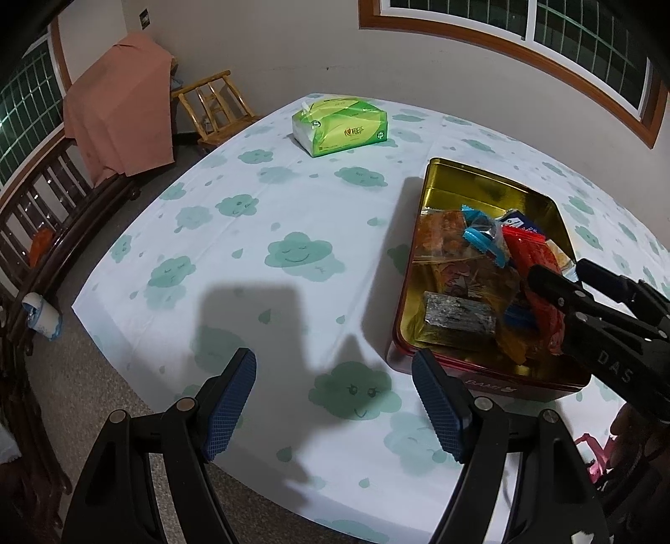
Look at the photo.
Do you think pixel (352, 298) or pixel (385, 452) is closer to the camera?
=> Should be pixel (385, 452).
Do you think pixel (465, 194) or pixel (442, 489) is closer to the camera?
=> Should be pixel (442, 489).
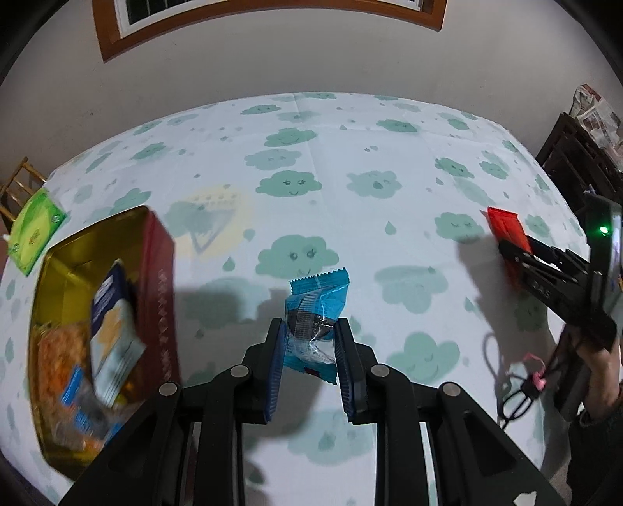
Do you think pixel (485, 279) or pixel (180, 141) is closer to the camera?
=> Should be pixel (485, 279).
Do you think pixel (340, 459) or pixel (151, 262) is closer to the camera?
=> Should be pixel (340, 459).
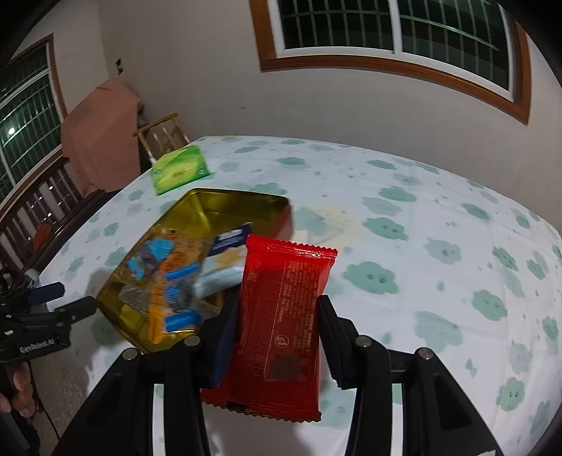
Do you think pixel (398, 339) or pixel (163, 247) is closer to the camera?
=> Should be pixel (398, 339).
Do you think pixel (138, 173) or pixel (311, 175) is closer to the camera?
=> Should be pixel (311, 175).
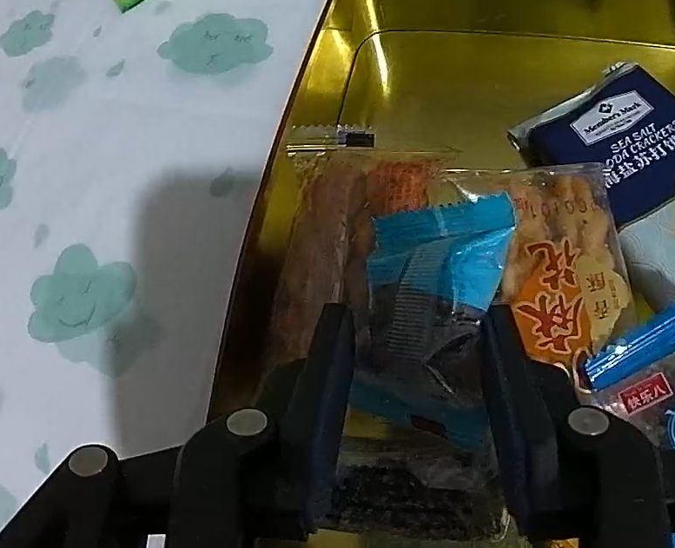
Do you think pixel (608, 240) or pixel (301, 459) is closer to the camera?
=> Should be pixel (301, 459).
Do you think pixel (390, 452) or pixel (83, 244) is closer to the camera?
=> Should be pixel (390, 452).
